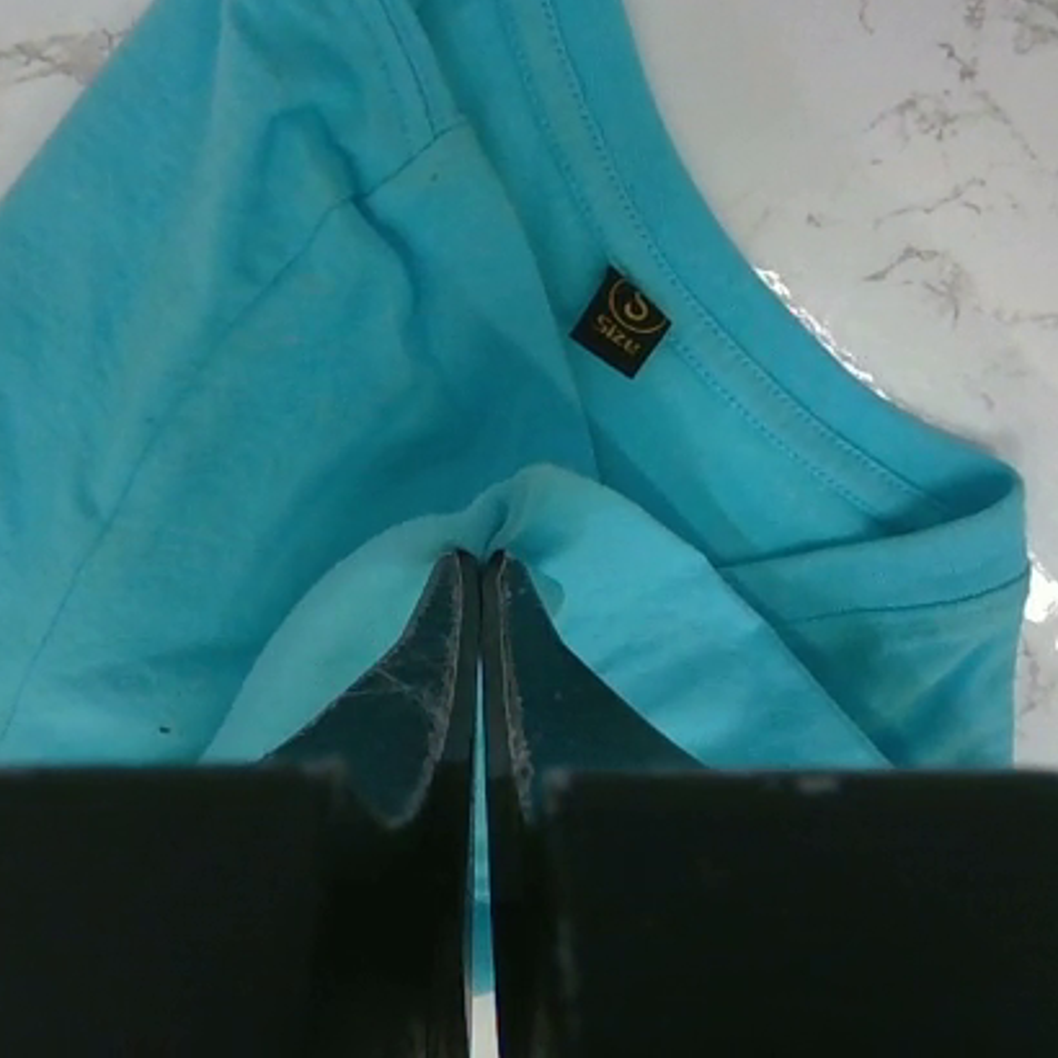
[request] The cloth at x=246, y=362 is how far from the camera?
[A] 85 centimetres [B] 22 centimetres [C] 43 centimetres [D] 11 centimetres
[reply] [B]
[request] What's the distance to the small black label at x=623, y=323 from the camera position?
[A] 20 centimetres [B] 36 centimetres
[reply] [A]
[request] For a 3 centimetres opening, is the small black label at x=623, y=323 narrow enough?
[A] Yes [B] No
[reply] [A]
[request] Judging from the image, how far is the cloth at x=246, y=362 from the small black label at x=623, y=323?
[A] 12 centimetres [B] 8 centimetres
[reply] [B]
